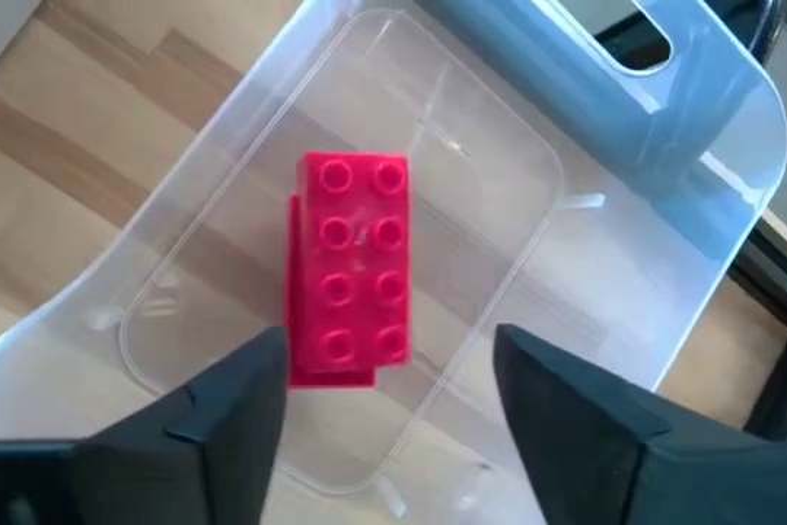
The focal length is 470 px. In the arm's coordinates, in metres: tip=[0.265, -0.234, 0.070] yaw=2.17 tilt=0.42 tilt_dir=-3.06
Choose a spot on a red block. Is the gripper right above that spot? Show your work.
Red block: at (346, 270)
Going straight down, the gripper lands at: (378, 334)
Gap right in the picture: about -0.009 m
Gap up in the picture: about 0.017 m
Picture right, in the arm's axes = (cos(yaw), sin(yaw)) = (cos(2.17), sin(2.17)) = (-0.564, 0.826)
Picture up, in the arm's axes = (-sin(yaw), cos(yaw)) = (-0.826, -0.564)
Move = gap right * picture right + gap up * picture up = -0.009 * (-0.564, 0.826) + 0.017 * (-0.826, -0.564) = (-0.009, -0.017) m
Goal = tip + move = (0.265, -0.234) + (-0.009, -0.017) = (0.256, -0.251) m
Distance to move = sqrt((-0.009)^2 + (-0.017)^2) = 0.019 m
Lined up (within 0.02 m)? 0.019 < 0.02, so yes
